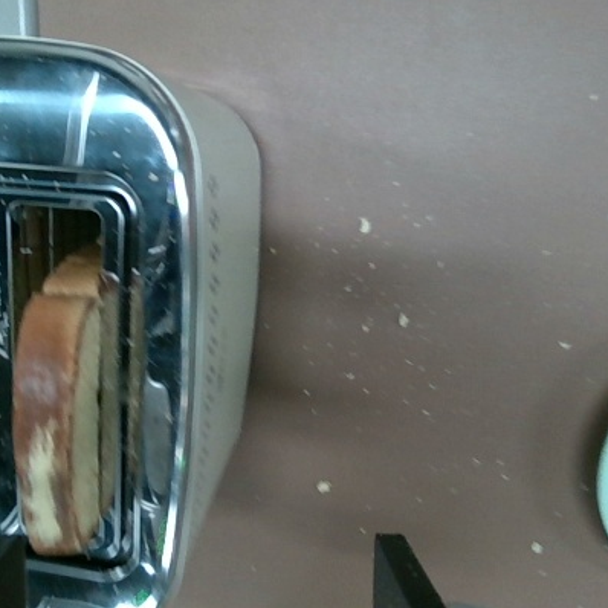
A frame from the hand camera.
**Question:** Measure how far the toaster is from the gripper's fingertips.
A. 14.6 centimetres
B. 6.8 centimetres
**Answer:** A

